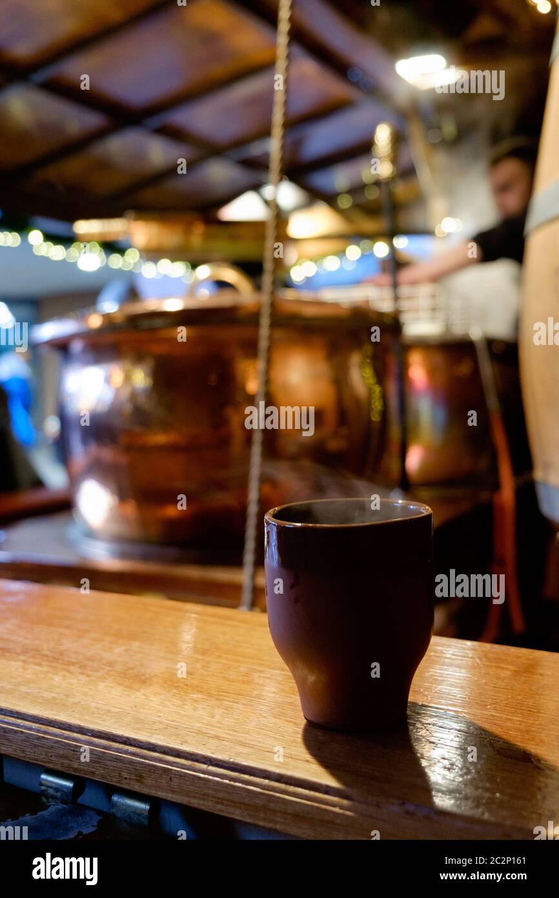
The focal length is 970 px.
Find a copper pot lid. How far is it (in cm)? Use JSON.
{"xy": [198, 314], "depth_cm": 195.5}
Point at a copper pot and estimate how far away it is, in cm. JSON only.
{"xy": [199, 406], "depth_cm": 199.9}
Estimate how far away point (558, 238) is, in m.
1.54
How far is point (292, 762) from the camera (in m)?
1.03
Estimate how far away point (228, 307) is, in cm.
193.7
